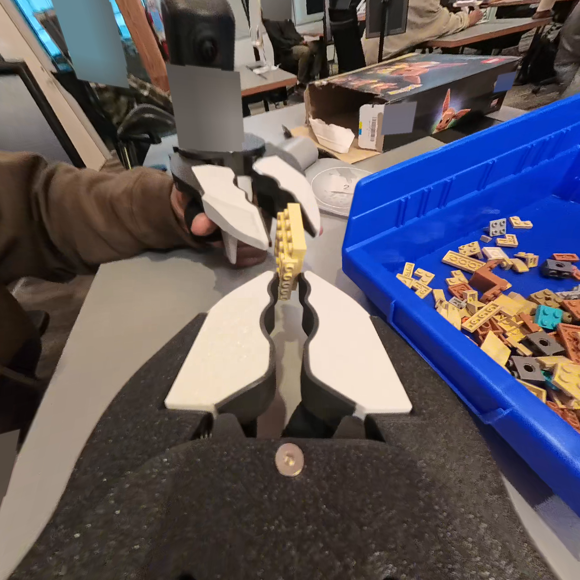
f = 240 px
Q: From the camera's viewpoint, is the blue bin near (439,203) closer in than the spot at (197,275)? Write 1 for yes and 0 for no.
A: 1
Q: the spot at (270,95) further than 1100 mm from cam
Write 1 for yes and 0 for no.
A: 1
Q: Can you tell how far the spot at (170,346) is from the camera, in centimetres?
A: The spot at (170,346) sits about 8.0 cm away.
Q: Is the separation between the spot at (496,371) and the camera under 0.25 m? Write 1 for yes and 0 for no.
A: 1
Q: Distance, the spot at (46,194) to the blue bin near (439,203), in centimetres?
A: approx 41.6 cm
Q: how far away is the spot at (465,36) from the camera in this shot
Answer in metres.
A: That's 1.626 m.
